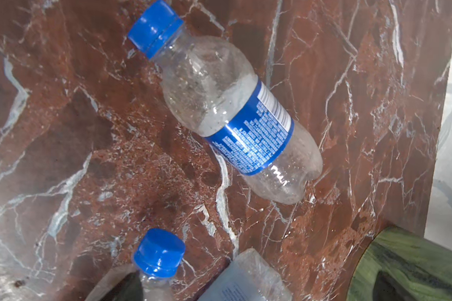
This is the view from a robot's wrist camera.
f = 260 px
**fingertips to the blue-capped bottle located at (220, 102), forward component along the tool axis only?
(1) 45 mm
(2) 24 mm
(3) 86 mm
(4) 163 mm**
(3) 86 mm

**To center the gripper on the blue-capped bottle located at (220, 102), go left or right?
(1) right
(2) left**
(2) left

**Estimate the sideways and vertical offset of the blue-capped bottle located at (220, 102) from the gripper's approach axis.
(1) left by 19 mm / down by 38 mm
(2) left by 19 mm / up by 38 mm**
(2) left by 19 mm / up by 38 mm

